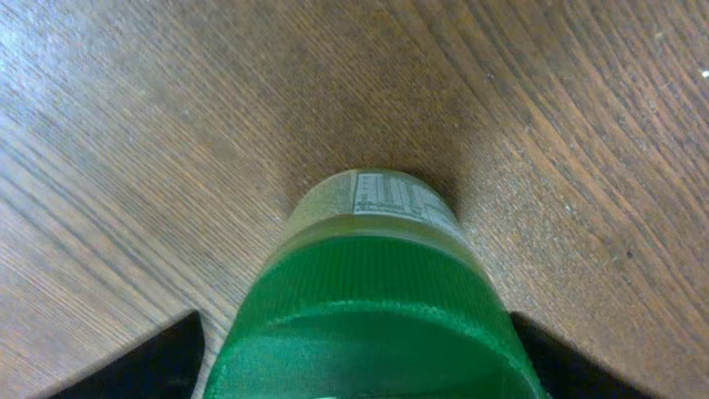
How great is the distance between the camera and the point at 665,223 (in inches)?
5.38

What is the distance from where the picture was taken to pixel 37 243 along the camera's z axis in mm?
154

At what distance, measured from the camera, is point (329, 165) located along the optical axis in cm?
13.6

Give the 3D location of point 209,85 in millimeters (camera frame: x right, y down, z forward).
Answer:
(-51, -40, 128)

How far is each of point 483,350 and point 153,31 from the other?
138 millimetres

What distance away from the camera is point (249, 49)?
0.405 feet

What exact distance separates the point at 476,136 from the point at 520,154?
0.057 feet

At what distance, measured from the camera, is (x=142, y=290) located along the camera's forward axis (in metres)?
0.159

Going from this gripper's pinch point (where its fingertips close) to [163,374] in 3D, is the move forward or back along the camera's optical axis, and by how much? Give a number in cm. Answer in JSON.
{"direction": "back", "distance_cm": 2.3}

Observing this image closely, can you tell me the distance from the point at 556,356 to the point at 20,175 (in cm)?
19.2

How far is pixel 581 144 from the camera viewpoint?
129 millimetres

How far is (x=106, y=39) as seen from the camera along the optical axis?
4.90 inches

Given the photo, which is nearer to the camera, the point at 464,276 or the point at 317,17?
the point at 464,276

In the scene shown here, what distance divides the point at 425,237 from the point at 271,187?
0.076 meters

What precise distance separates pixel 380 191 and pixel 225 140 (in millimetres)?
65

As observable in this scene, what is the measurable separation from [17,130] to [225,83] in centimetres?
8.6

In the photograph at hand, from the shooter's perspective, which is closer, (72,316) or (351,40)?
(351,40)

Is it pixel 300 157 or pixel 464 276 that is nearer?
pixel 464 276

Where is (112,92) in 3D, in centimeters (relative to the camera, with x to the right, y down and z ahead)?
(-8.8, -3.9, 13.1)

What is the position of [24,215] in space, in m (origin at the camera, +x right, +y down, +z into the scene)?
(-0.137, 0.007, 0.149)

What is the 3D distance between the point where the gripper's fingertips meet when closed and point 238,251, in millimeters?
74

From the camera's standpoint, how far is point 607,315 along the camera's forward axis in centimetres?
15.1

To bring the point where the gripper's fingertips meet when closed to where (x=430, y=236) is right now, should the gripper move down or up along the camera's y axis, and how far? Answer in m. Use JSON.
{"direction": "up", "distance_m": 0.026}

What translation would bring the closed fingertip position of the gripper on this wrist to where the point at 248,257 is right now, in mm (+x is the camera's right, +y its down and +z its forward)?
(-43, -10, 56)

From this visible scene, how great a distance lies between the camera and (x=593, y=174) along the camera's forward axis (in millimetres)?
132

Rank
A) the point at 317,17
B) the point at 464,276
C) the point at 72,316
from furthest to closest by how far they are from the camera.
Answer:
the point at 72,316 → the point at 317,17 → the point at 464,276

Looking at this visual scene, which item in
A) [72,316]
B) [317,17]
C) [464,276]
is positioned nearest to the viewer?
[464,276]
